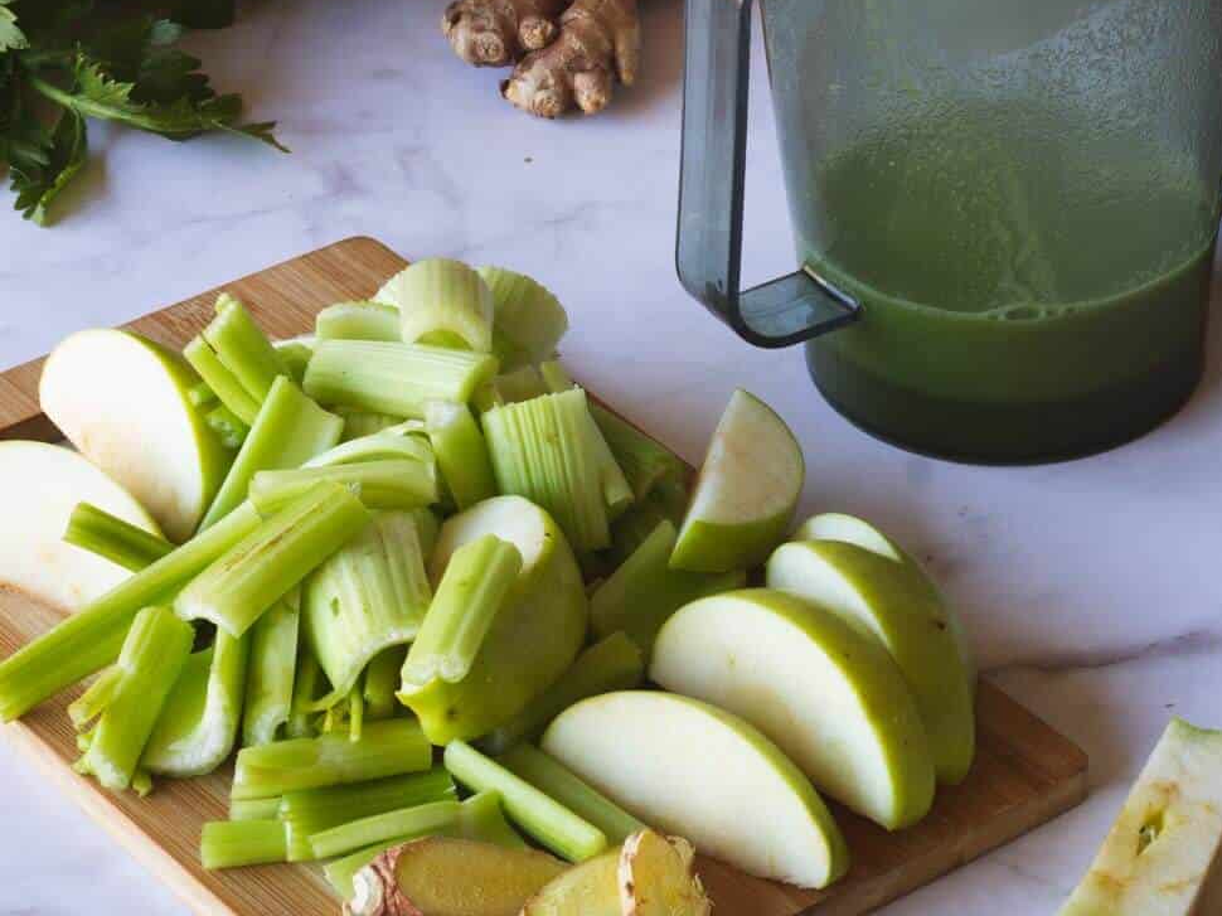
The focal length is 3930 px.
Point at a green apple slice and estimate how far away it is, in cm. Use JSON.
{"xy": [702, 781], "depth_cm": 83.8}
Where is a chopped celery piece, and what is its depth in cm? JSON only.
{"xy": [331, 760], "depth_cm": 84.5}
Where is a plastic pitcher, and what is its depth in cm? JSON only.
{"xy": [987, 48], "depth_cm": 92.5}
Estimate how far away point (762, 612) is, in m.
0.850
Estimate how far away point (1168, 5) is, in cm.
93.6
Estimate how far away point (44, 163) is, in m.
1.053
